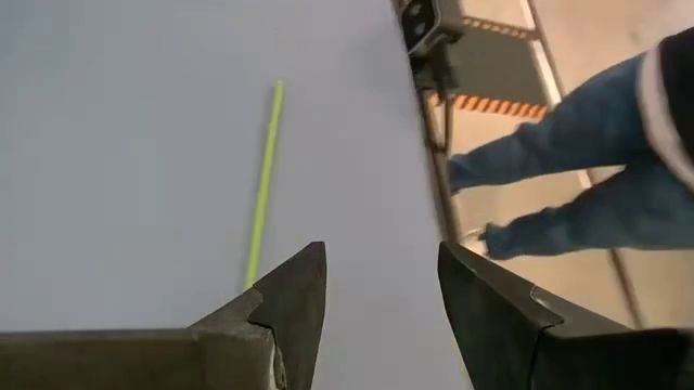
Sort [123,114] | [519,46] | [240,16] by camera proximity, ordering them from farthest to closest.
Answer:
[519,46] → [240,16] → [123,114]

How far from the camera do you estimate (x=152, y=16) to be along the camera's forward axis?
0.229 meters

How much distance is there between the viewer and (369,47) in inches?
11.49

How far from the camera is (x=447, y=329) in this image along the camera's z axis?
24.2cm

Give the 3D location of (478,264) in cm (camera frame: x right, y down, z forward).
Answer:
(3.2, 1.6, 8.7)

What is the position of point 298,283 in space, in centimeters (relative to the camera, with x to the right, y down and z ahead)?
(-1.1, 1.8, 7.6)

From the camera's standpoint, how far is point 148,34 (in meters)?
0.225

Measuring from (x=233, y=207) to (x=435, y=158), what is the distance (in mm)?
158

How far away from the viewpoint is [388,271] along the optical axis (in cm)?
23.9

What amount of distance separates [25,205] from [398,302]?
0.707 feet

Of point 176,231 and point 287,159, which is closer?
point 176,231

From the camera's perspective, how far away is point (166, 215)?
19.8 centimetres

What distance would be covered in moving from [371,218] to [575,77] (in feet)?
7.375

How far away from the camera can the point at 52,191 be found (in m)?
0.181

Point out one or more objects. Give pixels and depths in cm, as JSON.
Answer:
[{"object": "thin green stem", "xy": [264, 178], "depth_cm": 22.2}]

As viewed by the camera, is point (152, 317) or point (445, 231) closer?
point (152, 317)

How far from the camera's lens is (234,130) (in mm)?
228

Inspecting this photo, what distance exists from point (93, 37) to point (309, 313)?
0.764 feet
